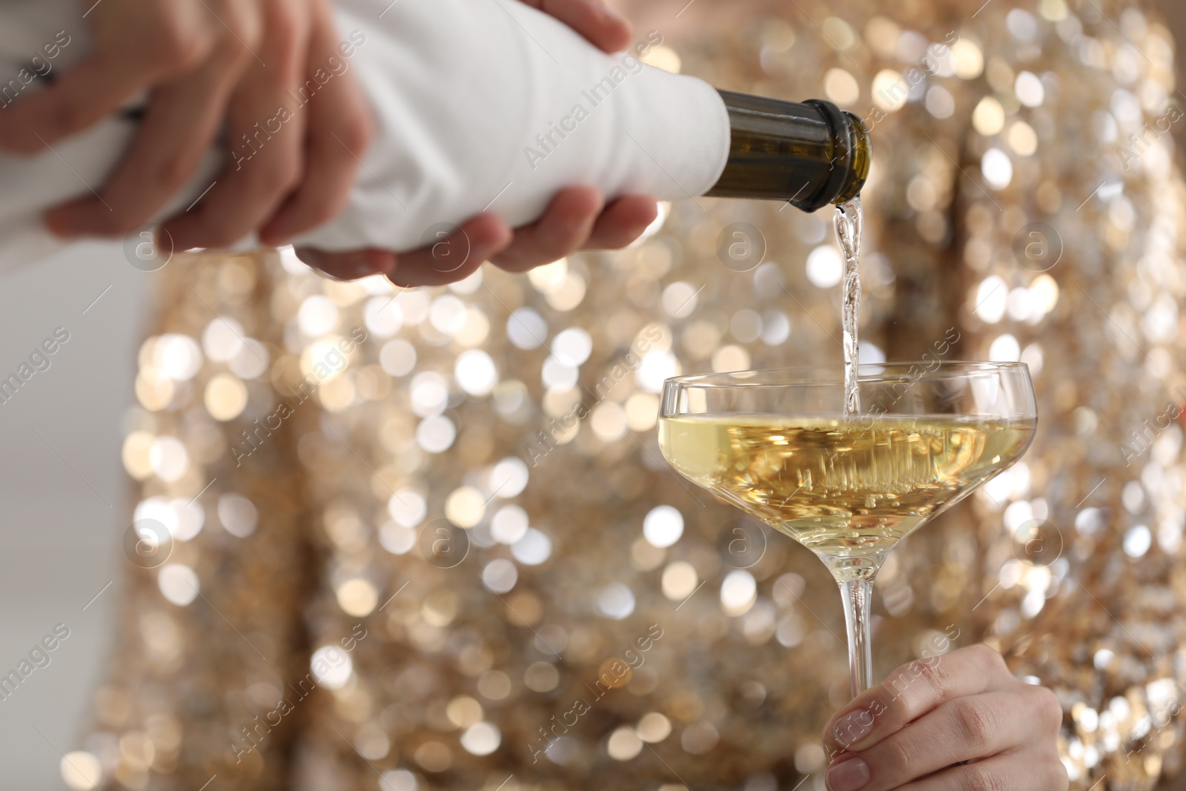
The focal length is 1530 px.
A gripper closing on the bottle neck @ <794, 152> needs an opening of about 2.7 centimetres.
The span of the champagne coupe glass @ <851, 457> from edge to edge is 9.5 centimetres.
